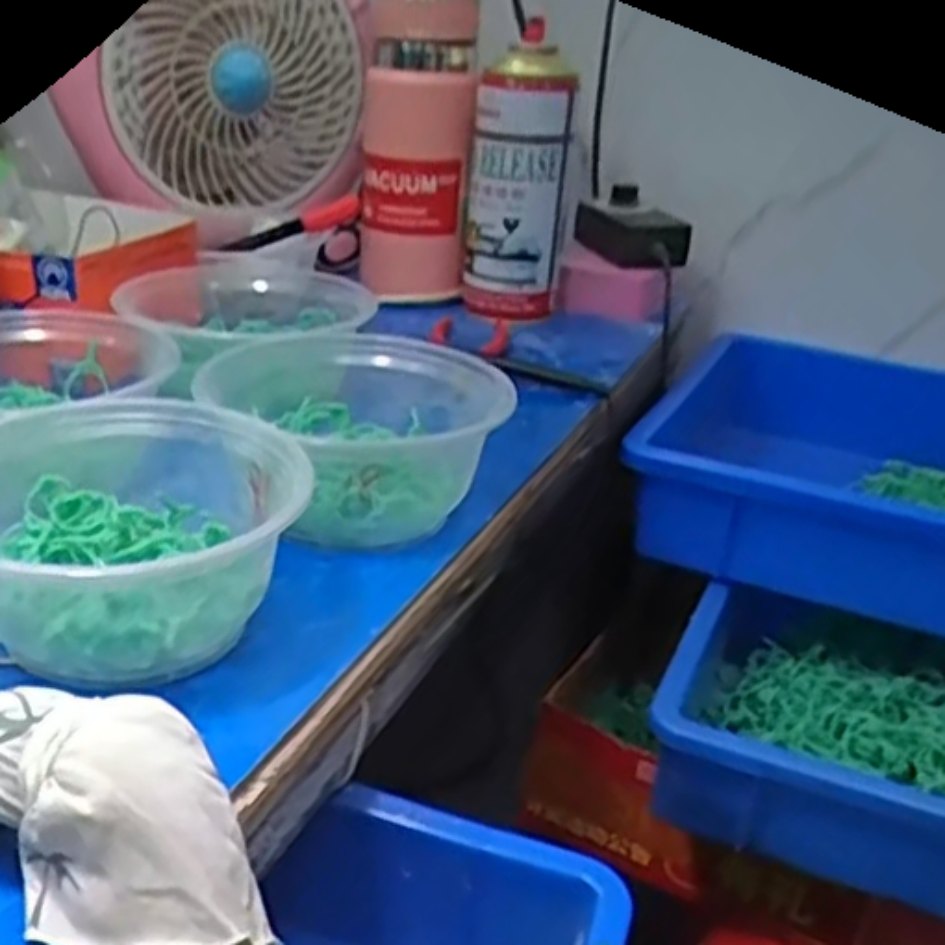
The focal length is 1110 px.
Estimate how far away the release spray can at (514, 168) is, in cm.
73.2
